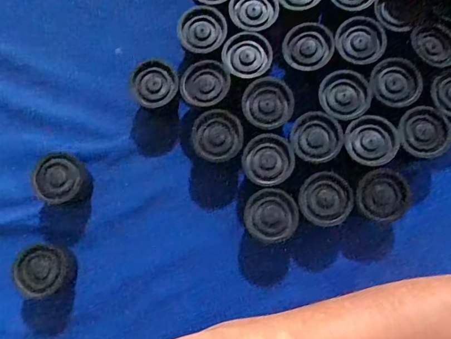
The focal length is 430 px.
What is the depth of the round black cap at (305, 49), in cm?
29.7
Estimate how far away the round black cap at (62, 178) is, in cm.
30.4
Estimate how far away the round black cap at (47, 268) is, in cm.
29.7
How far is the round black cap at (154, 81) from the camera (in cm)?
31.8
